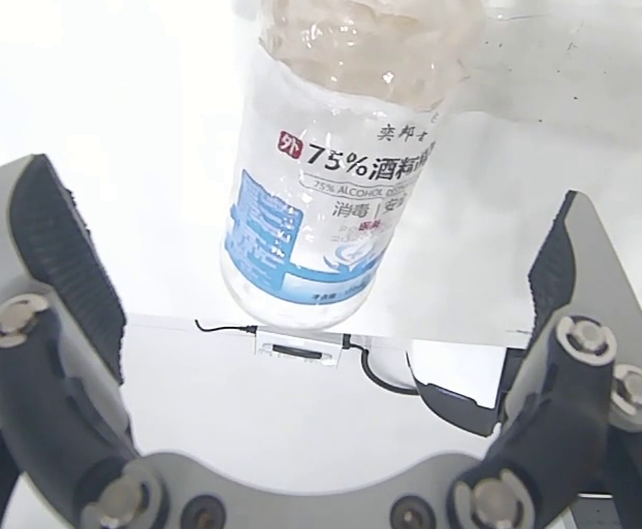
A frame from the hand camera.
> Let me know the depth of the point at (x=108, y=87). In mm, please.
About 197 millimeters.
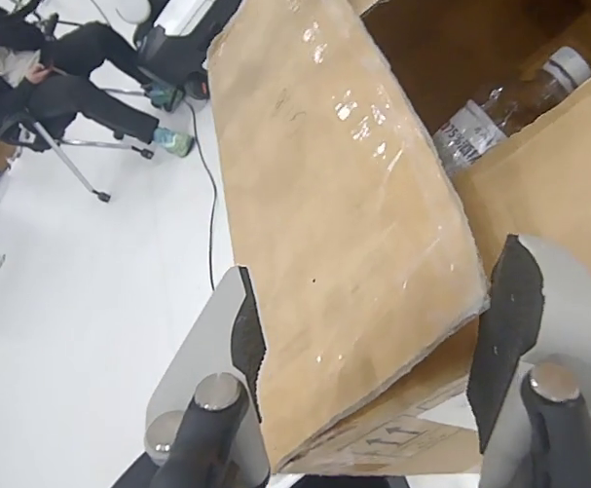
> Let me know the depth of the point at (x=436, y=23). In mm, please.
About 296 millimeters.
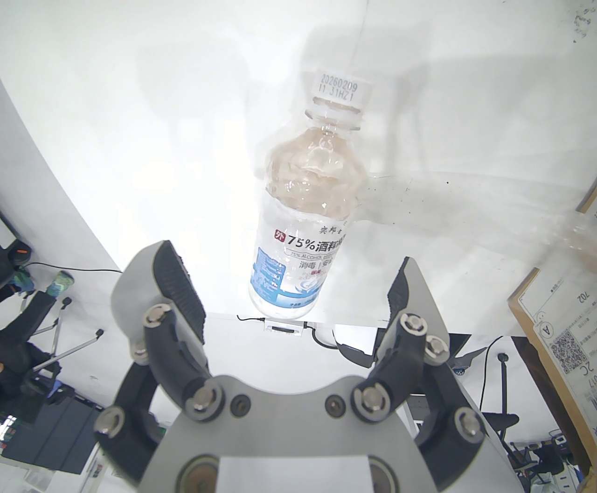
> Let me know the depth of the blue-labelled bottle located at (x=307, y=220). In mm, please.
About 128 millimeters.
